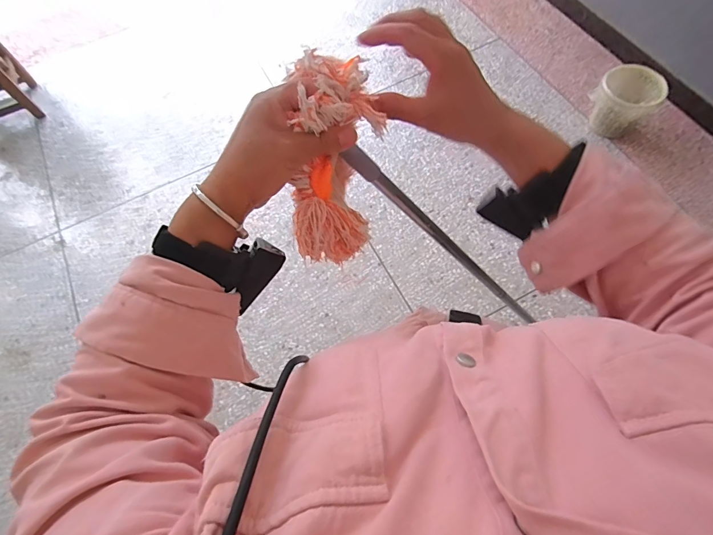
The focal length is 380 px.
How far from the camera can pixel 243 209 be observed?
306 millimetres

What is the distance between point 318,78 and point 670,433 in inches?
11.88

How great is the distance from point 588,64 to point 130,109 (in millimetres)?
2266

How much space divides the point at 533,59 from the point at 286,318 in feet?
5.798

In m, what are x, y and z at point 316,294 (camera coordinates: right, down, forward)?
(-0.156, 0.105, 1.482)

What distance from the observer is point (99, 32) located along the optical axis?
86.79 inches

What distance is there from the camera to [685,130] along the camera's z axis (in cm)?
166.9

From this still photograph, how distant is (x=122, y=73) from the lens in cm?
198.9

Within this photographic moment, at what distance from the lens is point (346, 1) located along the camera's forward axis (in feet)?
7.099

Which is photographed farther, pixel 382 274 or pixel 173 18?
pixel 173 18

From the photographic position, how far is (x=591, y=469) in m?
0.162

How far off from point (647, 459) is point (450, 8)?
2447mm

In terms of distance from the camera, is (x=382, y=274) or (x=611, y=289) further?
(x=382, y=274)

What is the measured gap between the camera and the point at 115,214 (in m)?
1.649

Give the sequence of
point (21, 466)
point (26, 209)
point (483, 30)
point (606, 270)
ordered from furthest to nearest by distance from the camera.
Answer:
1. point (483, 30)
2. point (26, 209)
3. point (606, 270)
4. point (21, 466)

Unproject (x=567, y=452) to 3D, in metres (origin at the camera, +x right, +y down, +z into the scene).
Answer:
(0.095, 0.083, 0.172)

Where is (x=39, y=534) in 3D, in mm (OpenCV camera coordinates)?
(-155, 130, 187)

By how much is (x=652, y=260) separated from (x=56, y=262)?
1.931m

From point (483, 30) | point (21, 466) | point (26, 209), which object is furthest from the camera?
point (483, 30)

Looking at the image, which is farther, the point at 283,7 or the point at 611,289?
the point at 283,7

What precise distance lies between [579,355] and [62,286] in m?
1.843

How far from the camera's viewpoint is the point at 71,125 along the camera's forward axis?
6.095 feet

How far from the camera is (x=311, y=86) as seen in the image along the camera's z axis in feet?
0.970
